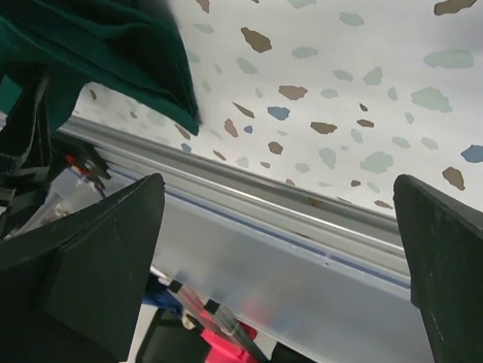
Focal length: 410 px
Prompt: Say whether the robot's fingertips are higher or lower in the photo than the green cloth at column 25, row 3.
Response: Lower

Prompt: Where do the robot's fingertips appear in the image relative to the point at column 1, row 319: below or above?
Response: Above

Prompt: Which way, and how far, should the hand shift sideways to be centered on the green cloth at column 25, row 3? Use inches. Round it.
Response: Left 6 inches

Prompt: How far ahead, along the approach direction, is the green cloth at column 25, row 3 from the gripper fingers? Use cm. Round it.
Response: ~12 centimeters

